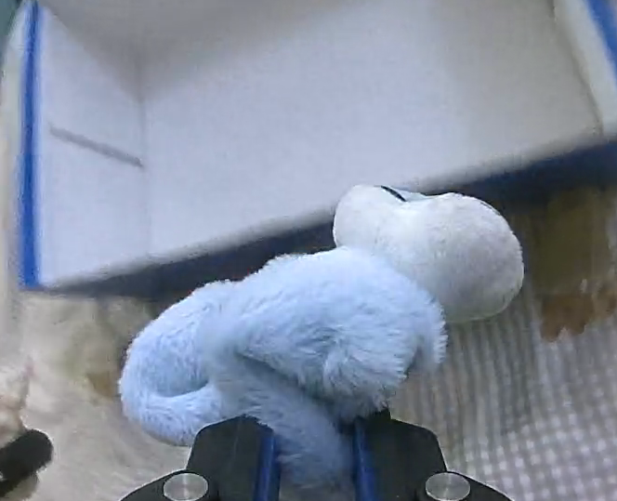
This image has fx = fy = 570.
Q1. Guess how far the light blue plush toy at (x=322, y=323) is from the lens. (in mm) Number only.
A1. 95

Q2. Which lies at a shorter distance from the camera: point (x=288, y=168) or point (x=181, y=40)?
A2. point (x=288, y=168)

Q3. depth of point (x=111, y=54)
(in mm) Number only.
A3. 435

Q4. Which one is closer to the lens, point (x=396, y=174) or point (x=522, y=402), in this image?
A4. point (x=522, y=402)

Q5. I need to know which is nearer the camera, point (x=518, y=146) or point (x=124, y=46).
A5. point (x=518, y=146)

